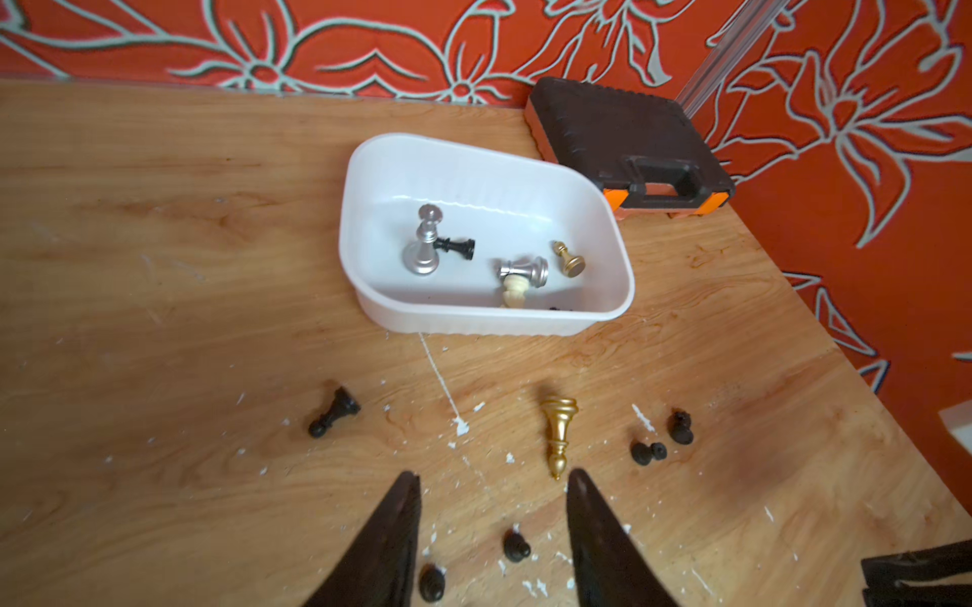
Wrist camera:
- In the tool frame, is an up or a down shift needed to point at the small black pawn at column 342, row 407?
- Down
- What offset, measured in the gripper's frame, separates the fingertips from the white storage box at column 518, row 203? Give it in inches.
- 1.1 inches to the right, 0.1 inches up, 12.1 inches forward
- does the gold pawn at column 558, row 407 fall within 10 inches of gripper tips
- Yep
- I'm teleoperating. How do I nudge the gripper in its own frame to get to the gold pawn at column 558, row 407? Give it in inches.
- 2.1 inches to the right, 4.3 inches down, 5.5 inches forward
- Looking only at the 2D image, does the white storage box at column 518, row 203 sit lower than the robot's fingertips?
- Nope
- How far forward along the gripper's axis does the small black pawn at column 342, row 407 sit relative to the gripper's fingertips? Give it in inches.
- About 4.2 inches
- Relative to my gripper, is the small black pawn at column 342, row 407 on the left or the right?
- Left
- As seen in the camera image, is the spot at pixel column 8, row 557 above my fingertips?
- Nope
